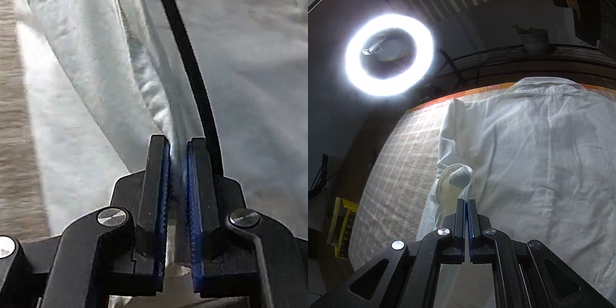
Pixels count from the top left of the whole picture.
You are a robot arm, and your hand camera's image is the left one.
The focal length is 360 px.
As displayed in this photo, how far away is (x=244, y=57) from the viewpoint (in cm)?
22.9

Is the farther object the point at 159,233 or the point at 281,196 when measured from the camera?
the point at 281,196

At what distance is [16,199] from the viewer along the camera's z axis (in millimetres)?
165

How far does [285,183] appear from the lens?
7.56 inches

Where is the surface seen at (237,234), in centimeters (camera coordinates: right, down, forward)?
(1.9, 1.9, 8.0)

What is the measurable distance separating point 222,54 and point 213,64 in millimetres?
13

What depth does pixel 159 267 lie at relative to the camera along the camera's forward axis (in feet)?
0.254

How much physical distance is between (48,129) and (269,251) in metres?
0.139

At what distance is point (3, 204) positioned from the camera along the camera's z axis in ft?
0.534

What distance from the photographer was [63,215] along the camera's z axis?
0.165 m

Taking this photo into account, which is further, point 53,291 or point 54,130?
point 54,130

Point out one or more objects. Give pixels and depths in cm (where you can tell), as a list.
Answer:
- shirt (262, 39): 24.1 cm
- black cable (169, 4)

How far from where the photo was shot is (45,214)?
0.165 m

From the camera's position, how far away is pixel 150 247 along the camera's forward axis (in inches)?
3.18

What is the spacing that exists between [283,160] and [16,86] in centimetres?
15.7

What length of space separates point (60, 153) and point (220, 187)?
0.336 ft

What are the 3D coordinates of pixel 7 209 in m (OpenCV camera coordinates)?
(-0.069, 0.030, 0.162)

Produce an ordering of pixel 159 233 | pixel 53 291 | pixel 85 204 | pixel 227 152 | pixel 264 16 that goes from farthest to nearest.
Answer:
pixel 264 16
pixel 227 152
pixel 85 204
pixel 159 233
pixel 53 291
